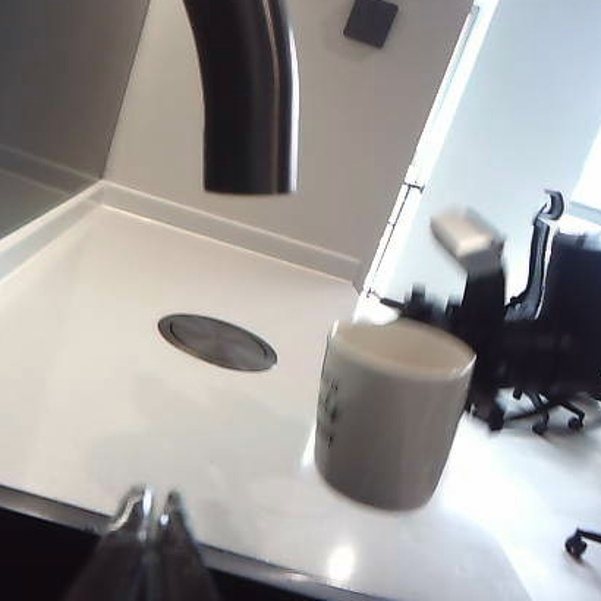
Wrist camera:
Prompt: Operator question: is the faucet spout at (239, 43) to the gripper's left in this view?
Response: no

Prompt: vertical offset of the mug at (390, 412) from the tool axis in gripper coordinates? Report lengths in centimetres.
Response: down: 18.2 centimetres

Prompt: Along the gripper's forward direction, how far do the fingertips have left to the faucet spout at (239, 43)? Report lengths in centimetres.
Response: 8.5 centimetres

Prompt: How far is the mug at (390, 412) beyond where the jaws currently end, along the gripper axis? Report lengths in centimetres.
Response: 22.0 centimetres

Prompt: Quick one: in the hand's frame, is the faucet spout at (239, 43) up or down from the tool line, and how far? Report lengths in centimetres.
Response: up: 4.8 centimetres

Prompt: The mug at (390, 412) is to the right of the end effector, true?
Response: yes

